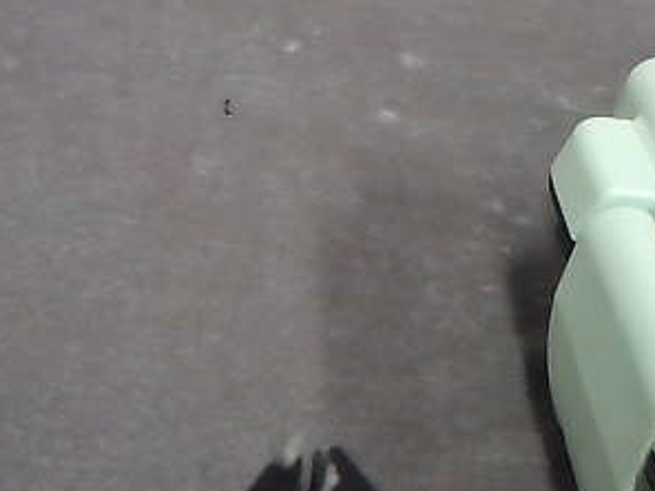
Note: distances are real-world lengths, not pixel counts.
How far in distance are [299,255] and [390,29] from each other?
0.775 ft

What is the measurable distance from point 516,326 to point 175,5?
296 millimetres

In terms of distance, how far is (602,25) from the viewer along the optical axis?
0.613 meters

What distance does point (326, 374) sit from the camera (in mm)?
312

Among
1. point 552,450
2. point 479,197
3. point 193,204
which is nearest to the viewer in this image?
point 552,450

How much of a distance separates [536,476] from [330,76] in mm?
264

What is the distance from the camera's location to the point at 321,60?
511mm

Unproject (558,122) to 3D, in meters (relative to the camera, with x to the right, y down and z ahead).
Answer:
(0.112, -0.059, 0.487)

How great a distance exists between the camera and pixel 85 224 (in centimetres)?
36.0

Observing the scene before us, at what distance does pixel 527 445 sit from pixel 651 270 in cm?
7.5

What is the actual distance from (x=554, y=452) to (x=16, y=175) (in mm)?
221

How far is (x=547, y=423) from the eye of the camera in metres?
0.307

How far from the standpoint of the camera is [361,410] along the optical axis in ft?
0.986

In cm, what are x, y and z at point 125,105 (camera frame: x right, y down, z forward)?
(-8.9, -6.2, 44.1)

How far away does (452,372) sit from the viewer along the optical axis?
1.053 feet

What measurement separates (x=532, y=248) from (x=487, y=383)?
0.087 m

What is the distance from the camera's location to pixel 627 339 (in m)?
0.236

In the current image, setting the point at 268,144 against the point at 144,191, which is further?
the point at 268,144

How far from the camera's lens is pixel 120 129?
0.422 metres

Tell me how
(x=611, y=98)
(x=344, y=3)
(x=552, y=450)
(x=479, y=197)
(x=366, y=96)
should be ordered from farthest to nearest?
(x=344, y=3) → (x=611, y=98) → (x=366, y=96) → (x=479, y=197) → (x=552, y=450)

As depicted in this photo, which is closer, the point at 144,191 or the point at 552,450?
the point at 552,450

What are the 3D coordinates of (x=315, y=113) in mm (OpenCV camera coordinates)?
(-6, -61, 461)
